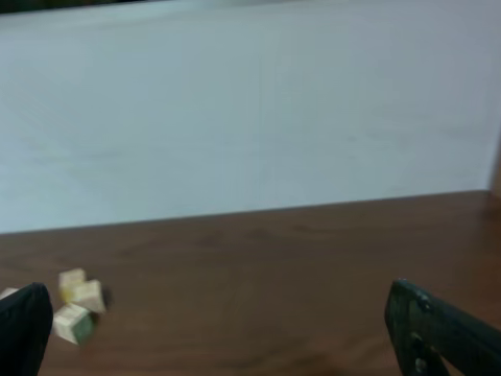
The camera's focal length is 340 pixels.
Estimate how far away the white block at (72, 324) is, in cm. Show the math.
Actual size ≈ 3.8 cm
Opposite edges: (66, 338), (80, 307)
Apparent size = √((80 - 66)² + (338 - 307)²) = 34 px
Depth = focal length · actual size / apparent size = 340 · 3.8 / 34 = 38.0 cm
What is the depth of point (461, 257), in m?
0.48
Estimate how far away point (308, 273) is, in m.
0.48
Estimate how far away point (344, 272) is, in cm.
47.7
